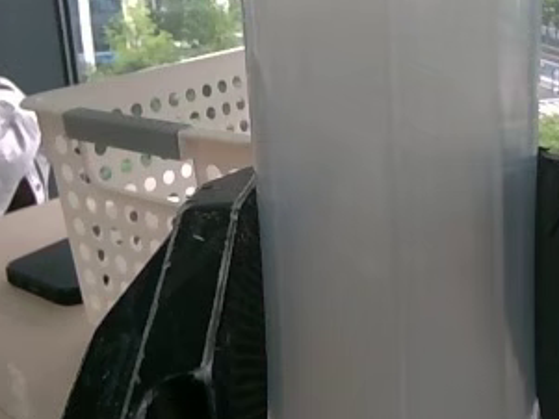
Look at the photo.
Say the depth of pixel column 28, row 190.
about 91.6 cm
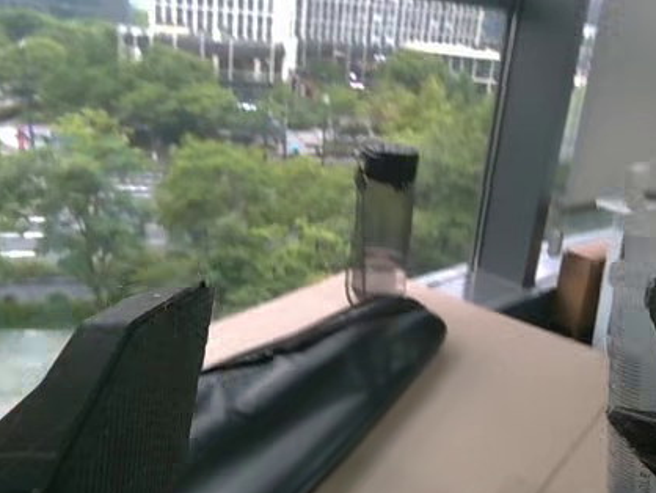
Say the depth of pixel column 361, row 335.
about 60.2 cm
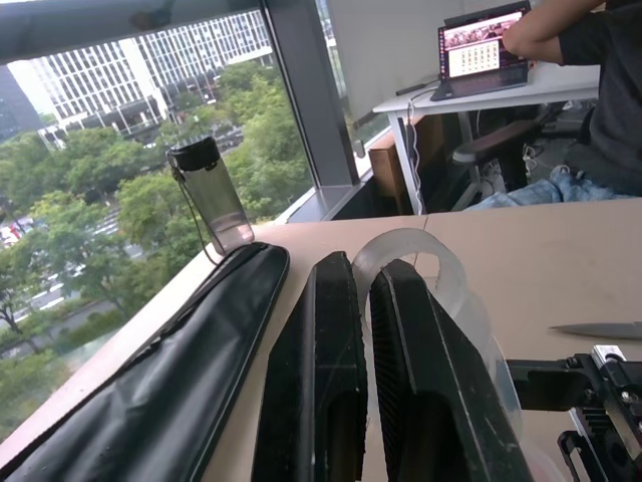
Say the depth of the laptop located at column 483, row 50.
about 131.6 cm
